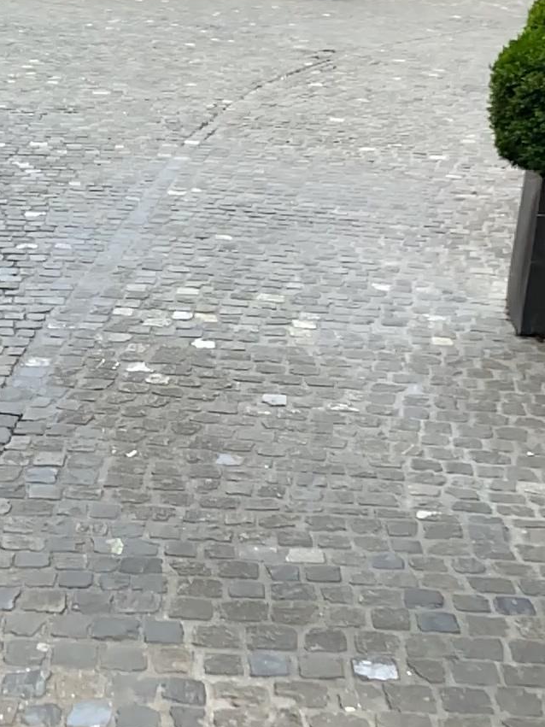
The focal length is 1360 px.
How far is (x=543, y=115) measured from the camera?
4.87 metres

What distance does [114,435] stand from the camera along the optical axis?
3.91 meters

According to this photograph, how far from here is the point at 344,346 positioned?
4.81 metres

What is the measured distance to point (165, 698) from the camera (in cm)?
265

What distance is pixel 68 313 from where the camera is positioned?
16.3 feet

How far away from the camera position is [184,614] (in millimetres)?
2969

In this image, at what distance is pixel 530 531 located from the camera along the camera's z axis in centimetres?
347

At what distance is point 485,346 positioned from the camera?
4898 millimetres

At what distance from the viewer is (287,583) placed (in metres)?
3.14
